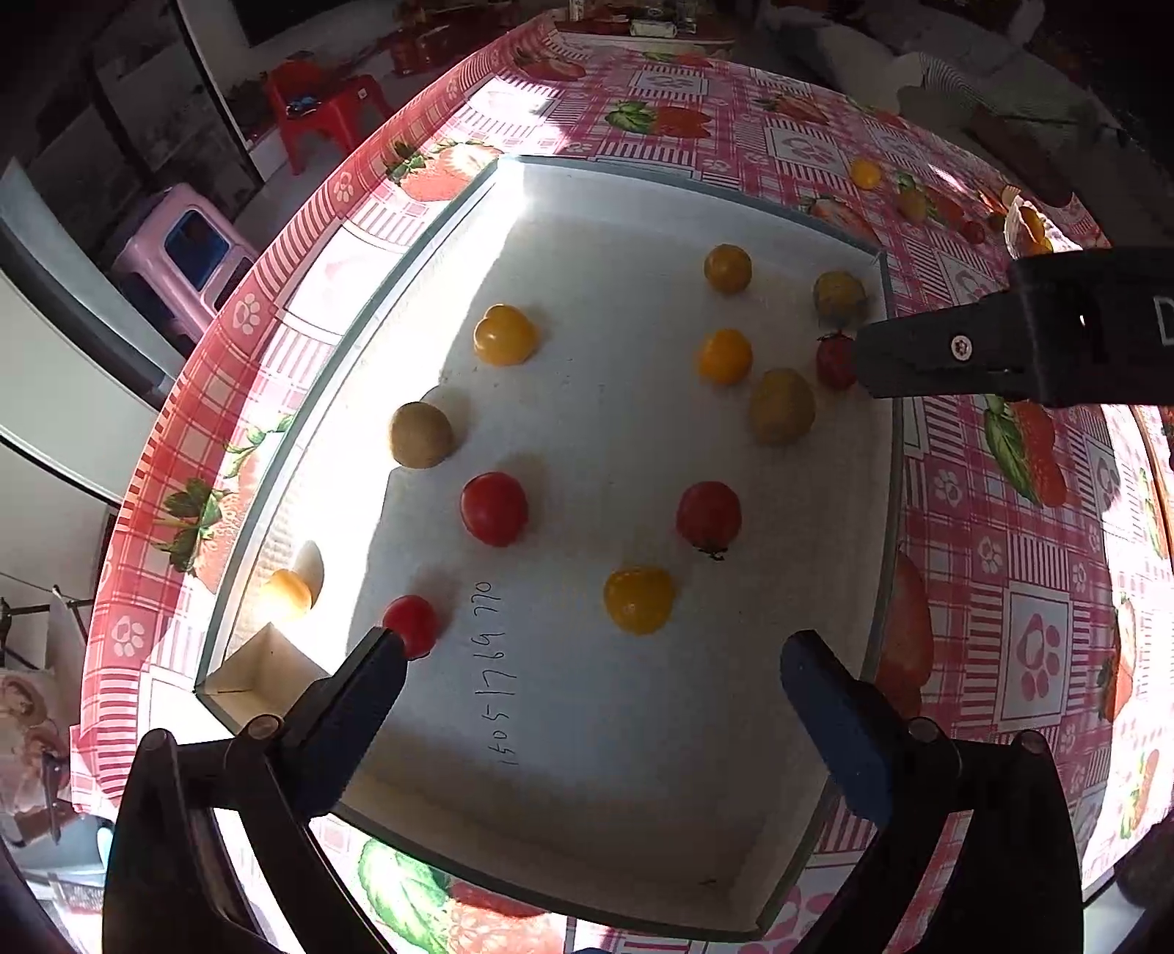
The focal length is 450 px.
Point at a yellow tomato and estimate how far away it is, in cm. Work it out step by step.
Location: (639, 600)
Edges: (604, 601), (674, 601)
Size in the image = 674 − 604 = 70 px
Physical size ≈ 2.2 cm
Distance = focal length × physical size ÷ size in the image = 450 × 2.2 ÷ 70 = 14.1 cm
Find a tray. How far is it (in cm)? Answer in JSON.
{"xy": [892, 470], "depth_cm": 12.9}
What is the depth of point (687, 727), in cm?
13.3
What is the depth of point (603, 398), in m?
0.17
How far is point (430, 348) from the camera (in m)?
0.18
